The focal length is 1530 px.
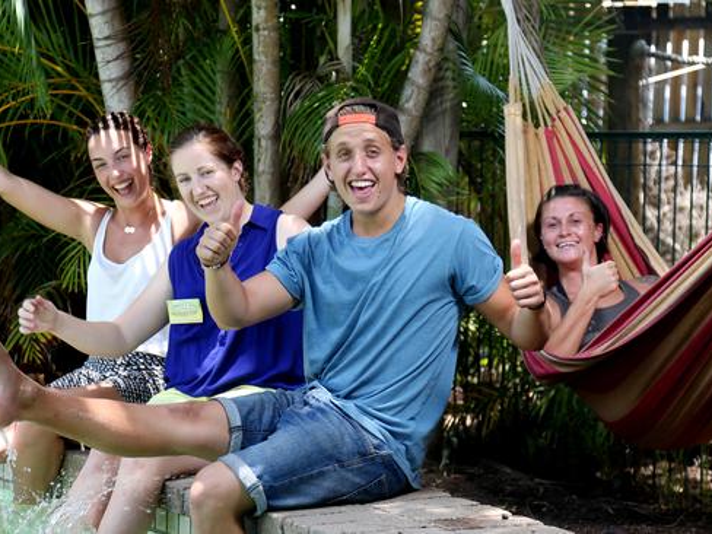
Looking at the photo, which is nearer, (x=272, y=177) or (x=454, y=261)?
(x=454, y=261)

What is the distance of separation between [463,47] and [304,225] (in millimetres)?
1498

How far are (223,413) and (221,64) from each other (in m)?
2.13

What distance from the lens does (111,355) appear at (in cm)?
413

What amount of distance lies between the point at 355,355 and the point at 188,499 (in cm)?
54

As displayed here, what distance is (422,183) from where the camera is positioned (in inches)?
202

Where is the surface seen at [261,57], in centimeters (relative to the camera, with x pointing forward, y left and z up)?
(516, 32, 71)

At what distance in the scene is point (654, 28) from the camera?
9.05m

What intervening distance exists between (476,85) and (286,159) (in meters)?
0.70

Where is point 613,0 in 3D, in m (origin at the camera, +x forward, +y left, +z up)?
(8.98, -1.51, 1.56)

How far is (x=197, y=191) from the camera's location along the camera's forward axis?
404cm

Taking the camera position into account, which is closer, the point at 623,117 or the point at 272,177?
the point at 272,177

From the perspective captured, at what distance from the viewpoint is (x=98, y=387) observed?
4282mm

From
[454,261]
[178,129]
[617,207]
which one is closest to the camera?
[454,261]

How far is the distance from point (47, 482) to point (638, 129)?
14.7 feet

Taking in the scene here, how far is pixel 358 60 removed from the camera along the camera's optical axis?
5418mm

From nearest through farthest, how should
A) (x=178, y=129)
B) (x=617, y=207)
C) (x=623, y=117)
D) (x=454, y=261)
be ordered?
1. (x=454, y=261)
2. (x=617, y=207)
3. (x=178, y=129)
4. (x=623, y=117)

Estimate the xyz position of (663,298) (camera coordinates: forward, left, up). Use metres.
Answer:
(3.91, -0.78, -0.08)

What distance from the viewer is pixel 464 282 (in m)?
3.65

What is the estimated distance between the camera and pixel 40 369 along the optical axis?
6.14 metres

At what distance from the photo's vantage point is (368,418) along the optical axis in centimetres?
359

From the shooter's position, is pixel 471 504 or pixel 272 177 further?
pixel 272 177

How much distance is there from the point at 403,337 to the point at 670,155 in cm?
677
